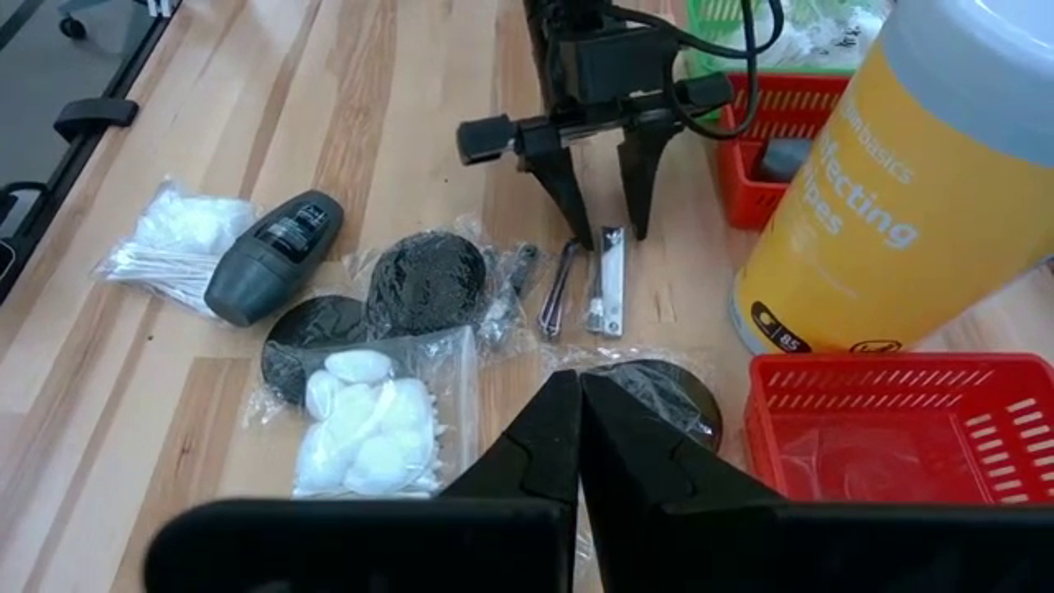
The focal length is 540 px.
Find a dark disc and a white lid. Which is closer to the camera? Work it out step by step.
Dark disc: pixel (320, 326), depth ≈ 33.7 cm
White lid: pixel (967, 48), depth ≈ 16.4 cm
Depths: 16.4 < 33.7
Closer to the camera: white lid
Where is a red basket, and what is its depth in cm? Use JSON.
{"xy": [906, 427], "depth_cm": 30.8}
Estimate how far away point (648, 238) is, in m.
0.383
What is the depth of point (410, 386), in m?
0.293
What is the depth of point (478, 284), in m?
0.347
